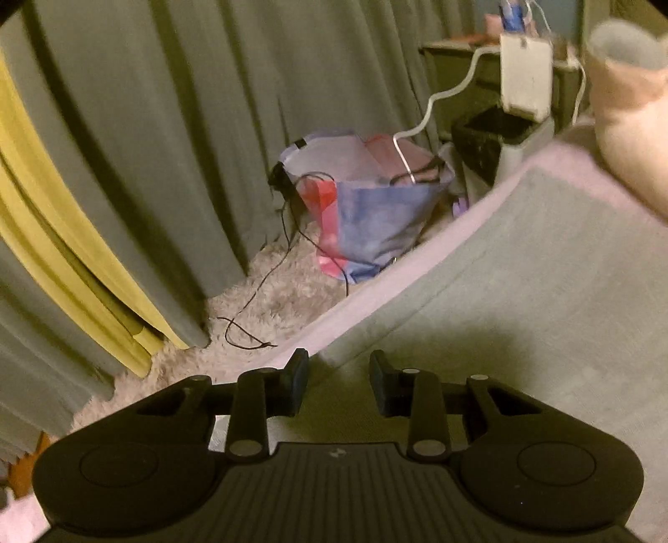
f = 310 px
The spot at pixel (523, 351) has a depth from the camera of 15.3 centimetres.
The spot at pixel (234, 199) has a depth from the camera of 80.9 centimetres.
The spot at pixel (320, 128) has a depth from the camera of 80.8 centimetres.
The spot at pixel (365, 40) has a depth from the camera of 67.7 centimetres.
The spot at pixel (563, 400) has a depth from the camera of 12.8 centimetres.
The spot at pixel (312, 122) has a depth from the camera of 78.6 centimetres.
